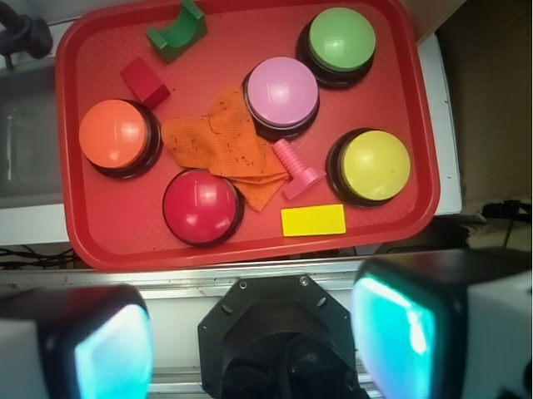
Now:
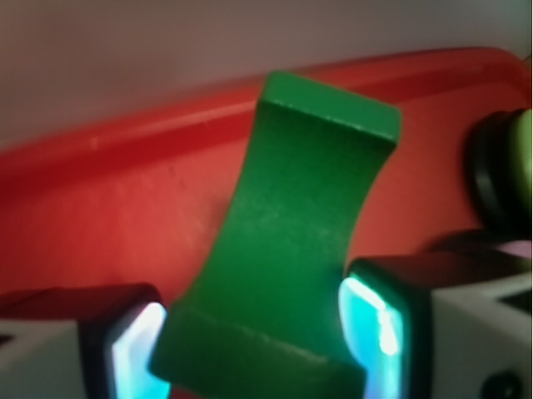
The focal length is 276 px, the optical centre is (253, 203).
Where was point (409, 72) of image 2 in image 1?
out of view
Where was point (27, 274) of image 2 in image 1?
[117, 44]
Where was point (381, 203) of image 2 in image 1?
[265, 45]
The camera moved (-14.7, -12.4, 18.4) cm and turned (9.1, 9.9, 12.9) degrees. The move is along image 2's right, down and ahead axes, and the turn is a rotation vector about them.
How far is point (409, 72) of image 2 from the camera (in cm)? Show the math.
In image 1: out of view, so can't triangulate
Estimated depth ≈ 16.2 cm
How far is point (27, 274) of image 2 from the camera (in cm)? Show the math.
In image 1: (117, 44)
Lens distortion: too large to triangulate
Estimated depth ≈ 11.3 cm
